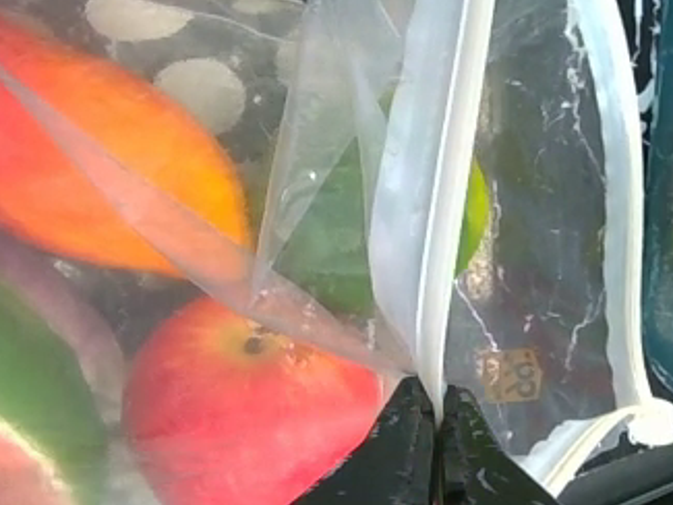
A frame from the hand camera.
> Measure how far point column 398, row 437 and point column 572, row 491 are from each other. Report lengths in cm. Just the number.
32.1
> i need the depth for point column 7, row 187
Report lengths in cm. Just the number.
24.7
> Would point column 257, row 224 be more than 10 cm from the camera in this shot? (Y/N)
Y
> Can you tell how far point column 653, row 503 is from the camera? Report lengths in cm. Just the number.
41.7
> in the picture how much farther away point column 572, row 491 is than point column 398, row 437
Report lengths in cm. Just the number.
28.4
